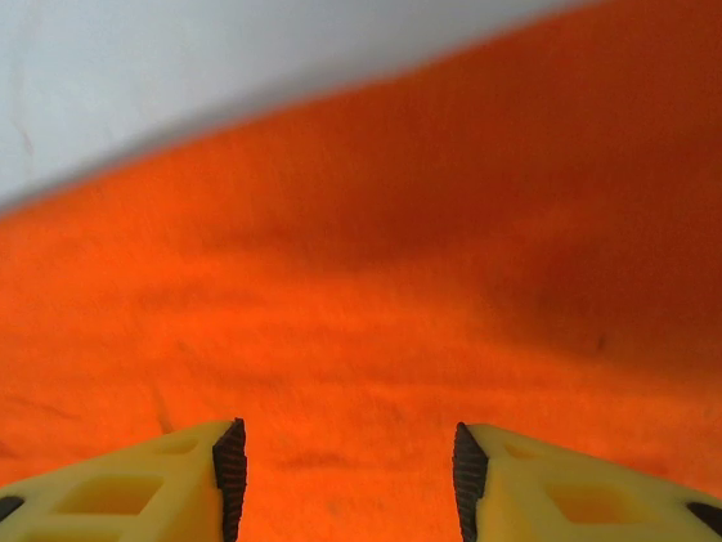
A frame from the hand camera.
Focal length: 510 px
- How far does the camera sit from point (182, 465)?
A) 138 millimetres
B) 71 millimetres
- B)
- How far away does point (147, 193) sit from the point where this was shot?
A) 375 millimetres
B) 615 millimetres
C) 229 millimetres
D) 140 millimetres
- D)
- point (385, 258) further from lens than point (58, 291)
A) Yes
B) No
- B)
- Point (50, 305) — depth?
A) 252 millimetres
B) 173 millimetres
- B)
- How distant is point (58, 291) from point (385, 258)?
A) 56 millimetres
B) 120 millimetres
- B)
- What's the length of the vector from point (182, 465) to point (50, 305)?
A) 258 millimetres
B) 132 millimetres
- B)
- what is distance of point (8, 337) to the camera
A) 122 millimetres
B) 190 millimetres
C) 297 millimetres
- B)
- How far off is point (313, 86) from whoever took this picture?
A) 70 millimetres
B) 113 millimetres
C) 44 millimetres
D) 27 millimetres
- B)
